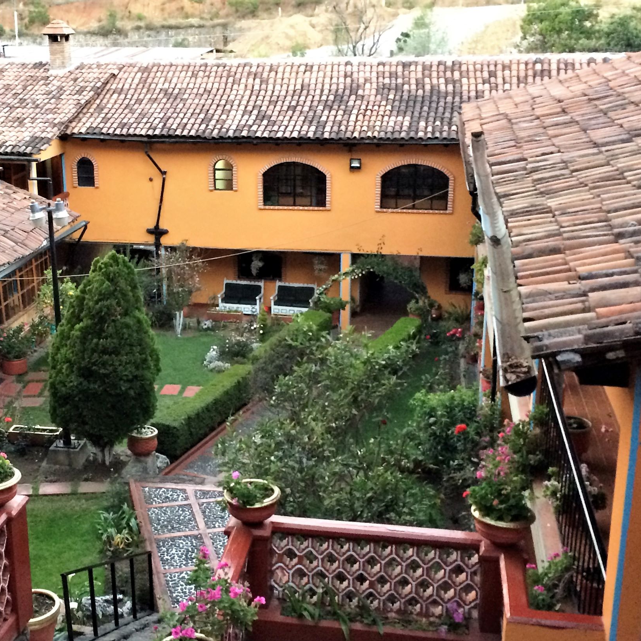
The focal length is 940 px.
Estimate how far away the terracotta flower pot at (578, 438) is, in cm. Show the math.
Edge pixels: (568, 415), (580, 456)
Actual size: about 33.0 cm
Size in pixels = sqrt((580 - 568)^2 + (456 - 415)^2) = 43 px
Depth = focal length * actual size / size in pixels = 940 * 33.0 / 43 = 721.4 cm
